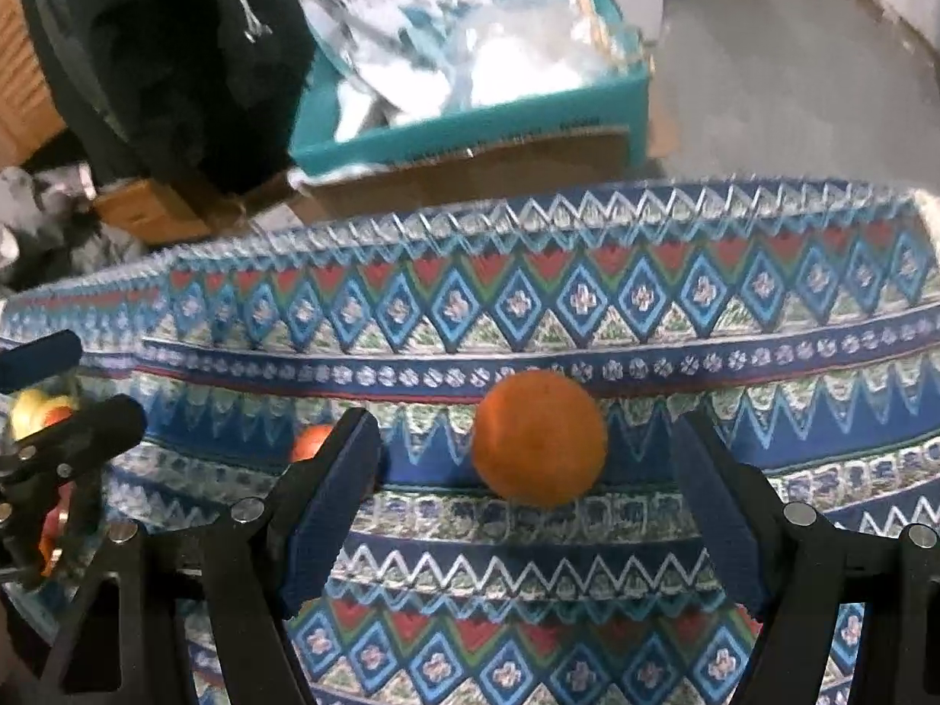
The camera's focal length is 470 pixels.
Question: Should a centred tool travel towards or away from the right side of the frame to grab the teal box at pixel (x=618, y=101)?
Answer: towards

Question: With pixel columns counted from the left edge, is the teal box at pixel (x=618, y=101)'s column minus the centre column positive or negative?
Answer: positive

